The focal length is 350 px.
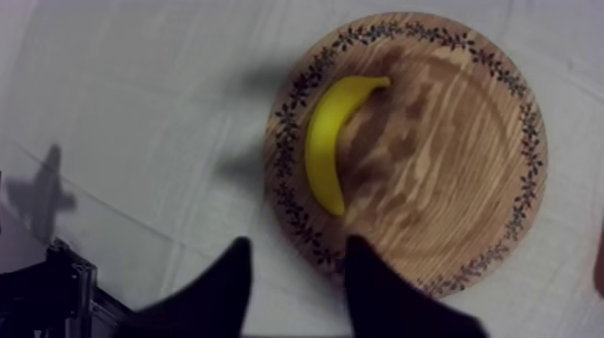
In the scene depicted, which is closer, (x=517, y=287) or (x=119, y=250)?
(x=517, y=287)

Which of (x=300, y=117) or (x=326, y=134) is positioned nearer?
(x=326, y=134)

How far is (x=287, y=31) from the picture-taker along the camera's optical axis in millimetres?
371

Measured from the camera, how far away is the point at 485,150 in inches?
13.36

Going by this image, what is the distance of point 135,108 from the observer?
0.41 metres

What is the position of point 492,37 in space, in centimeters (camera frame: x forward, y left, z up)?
(33.7, -20.4, 15.1)

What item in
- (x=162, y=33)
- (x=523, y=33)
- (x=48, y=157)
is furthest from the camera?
(x=48, y=157)

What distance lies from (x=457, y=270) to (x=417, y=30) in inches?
10.28

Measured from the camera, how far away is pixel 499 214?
33.4 centimetres

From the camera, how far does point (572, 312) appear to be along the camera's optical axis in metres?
0.33

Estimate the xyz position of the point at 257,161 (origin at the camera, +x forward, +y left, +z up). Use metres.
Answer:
(0.381, 0.059, 0.010)

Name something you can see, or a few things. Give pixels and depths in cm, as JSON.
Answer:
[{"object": "banana", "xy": [325, 144], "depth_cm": 33.3}]

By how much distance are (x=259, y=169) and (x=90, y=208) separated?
266 mm

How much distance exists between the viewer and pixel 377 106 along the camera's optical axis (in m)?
0.36

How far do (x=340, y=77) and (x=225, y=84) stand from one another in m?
0.13

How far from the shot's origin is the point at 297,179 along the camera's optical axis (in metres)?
0.37

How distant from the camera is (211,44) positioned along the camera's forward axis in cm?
38.6

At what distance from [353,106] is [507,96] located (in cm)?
17.1
